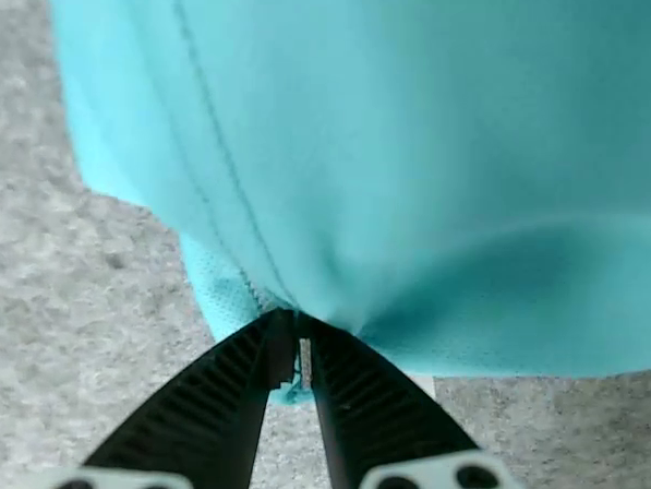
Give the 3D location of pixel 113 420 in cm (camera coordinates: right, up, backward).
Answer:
(-6.3, -5.3, -14.8)

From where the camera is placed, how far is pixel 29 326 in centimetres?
12.4

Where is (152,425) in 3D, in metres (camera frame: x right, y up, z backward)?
(-0.031, -0.032, -0.088)

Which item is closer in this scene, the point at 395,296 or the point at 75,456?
the point at 395,296

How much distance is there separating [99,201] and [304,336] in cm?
5.7

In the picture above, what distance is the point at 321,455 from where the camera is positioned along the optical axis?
6.62 inches

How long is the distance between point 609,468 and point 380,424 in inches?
5.84

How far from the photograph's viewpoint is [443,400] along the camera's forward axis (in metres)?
0.157

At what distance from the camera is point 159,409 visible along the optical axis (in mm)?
92

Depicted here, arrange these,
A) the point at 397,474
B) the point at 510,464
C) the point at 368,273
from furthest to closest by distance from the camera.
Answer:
the point at 510,464, the point at 368,273, the point at 397,474

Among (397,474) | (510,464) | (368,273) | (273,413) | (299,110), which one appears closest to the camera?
(397,474)

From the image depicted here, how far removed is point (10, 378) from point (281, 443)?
0.082 meters

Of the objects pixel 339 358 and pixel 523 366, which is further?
pixel 523 366

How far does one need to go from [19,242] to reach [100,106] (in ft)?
0.129

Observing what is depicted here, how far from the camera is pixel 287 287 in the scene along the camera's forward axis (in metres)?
0.123

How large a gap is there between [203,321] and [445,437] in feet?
0.224

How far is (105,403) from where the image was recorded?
143 mm

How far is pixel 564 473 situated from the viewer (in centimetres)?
18.8

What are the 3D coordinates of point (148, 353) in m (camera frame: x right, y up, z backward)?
(-0.048, -0.029, -0.133)

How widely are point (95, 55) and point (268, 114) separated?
0.108 feet

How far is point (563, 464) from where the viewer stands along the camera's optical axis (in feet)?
0.606

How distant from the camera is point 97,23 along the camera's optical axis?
87 mm

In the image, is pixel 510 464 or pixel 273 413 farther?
pixel 510 464
